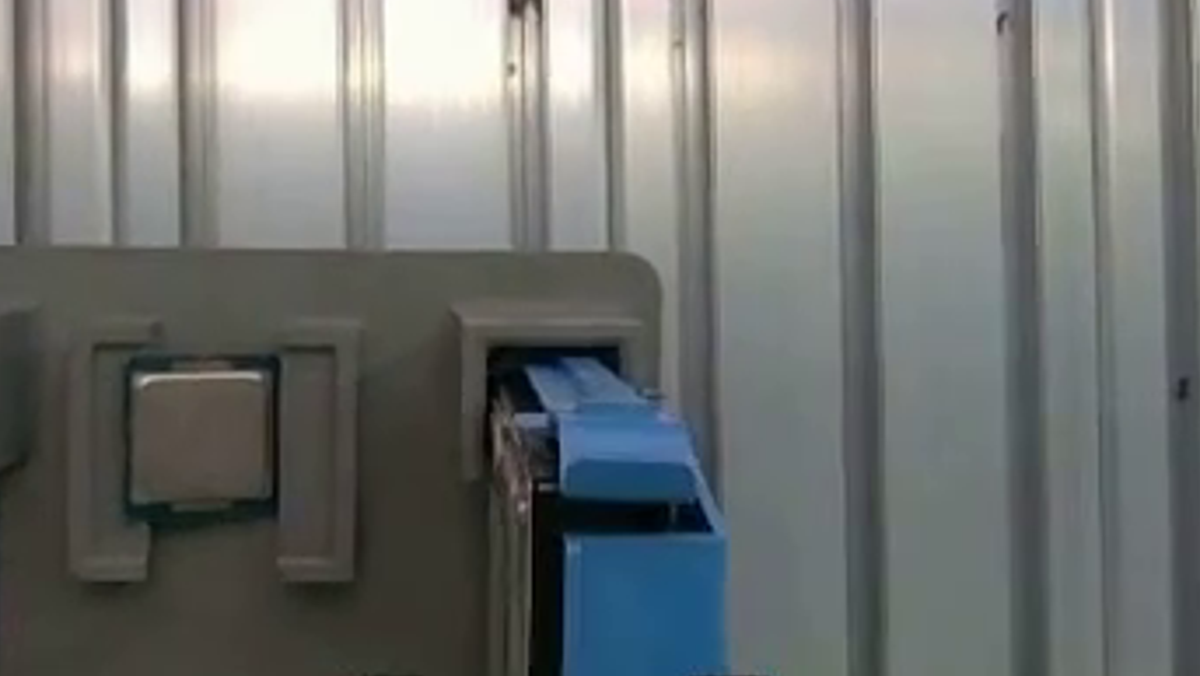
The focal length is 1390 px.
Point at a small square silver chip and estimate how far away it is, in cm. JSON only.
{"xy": [204, 439], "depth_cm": 31.6}
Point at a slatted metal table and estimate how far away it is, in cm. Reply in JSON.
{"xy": [1110, 404], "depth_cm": 33.9}
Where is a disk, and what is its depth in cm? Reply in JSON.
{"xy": [603, 544], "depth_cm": 17.5}
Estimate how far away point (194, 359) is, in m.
0.320
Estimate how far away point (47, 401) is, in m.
0.321
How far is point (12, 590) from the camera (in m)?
0.323
